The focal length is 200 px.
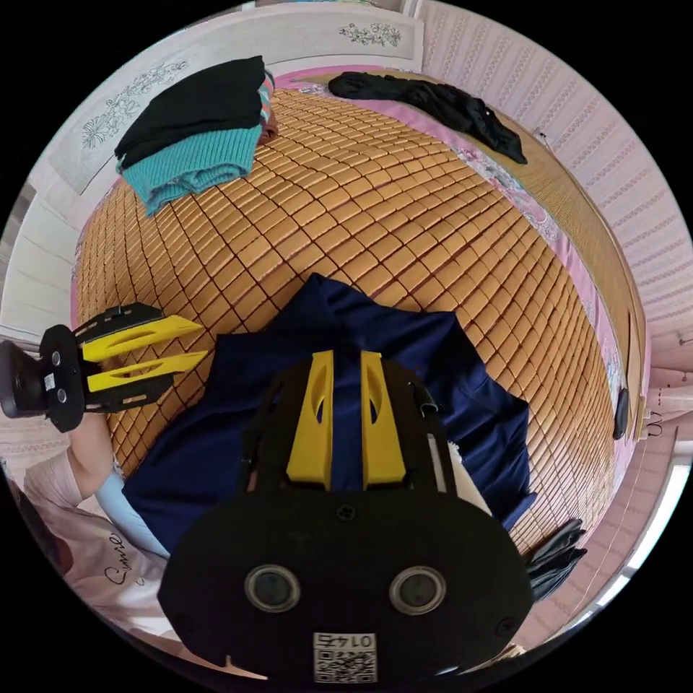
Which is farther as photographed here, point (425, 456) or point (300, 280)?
point (300, 280)

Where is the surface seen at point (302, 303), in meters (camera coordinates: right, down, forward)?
(-0.046, -0.051, 0.201)

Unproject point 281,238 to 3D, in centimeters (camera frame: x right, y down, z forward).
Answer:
(-7.9, -13.7, 21.4)

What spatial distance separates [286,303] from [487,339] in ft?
0.794

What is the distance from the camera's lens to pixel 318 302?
20.0cm

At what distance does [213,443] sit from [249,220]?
0.276 m

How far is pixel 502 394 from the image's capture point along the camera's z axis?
20.6 centimetres

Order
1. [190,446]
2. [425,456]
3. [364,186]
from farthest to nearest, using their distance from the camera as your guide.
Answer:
[364,186] → [190,446] → [425,456]

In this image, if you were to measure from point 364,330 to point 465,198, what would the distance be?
0.293 m

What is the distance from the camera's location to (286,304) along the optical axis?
20.7 centimetres

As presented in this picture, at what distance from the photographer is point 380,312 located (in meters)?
0.204

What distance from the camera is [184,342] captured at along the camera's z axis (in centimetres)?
20.2

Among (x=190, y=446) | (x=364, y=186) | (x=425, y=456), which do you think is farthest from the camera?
(x=364, y=186)

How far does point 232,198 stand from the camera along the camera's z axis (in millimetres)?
219

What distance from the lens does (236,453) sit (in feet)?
0.614

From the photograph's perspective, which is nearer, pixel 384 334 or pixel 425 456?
pixel 425 456

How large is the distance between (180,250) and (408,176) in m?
0.361

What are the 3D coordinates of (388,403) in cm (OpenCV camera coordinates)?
(1.7, 2.1, 8.1)

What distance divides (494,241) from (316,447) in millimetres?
350

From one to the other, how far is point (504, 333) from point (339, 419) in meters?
0.230

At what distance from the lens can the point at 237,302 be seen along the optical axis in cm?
20.9

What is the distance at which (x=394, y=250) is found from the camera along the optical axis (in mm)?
220
